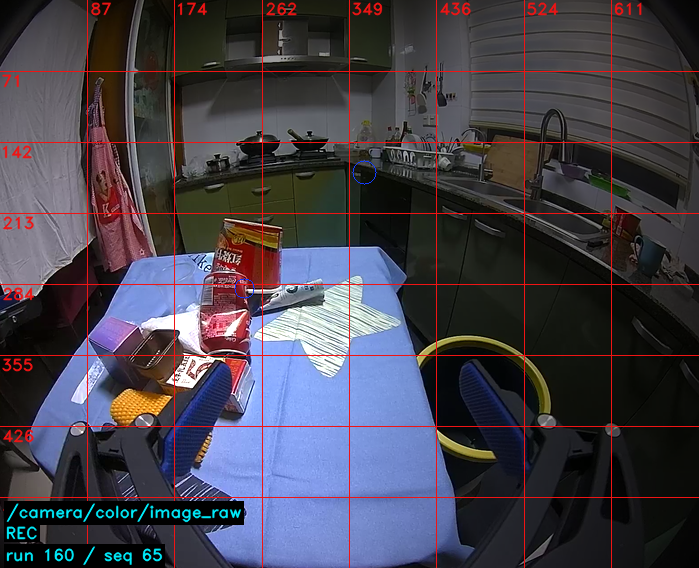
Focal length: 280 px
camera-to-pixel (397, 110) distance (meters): 1.90
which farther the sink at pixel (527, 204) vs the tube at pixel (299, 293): sink
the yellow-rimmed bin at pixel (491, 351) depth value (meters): 0.43
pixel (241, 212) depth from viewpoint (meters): 1.81
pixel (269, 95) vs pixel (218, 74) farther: pixel (269, 95)
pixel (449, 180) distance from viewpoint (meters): 1.19
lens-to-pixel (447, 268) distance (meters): 1.08
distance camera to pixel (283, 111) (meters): 1.99
